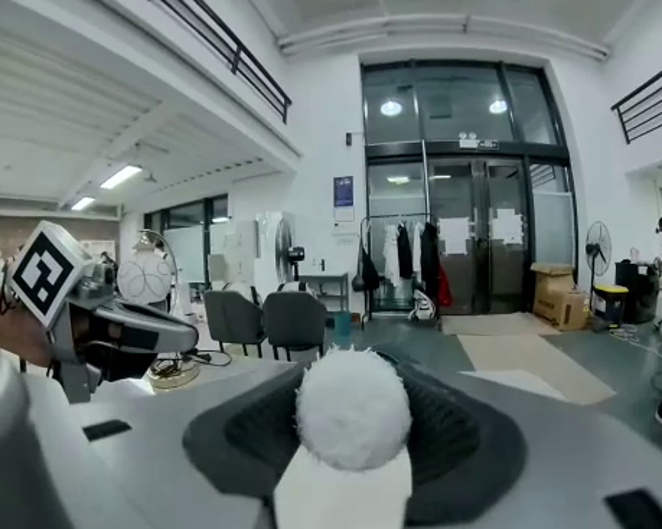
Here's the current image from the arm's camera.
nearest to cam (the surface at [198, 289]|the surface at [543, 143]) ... the surface at [543, 143]
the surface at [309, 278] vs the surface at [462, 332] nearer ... the surface at [462, 332]
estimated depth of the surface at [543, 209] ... 245 cm
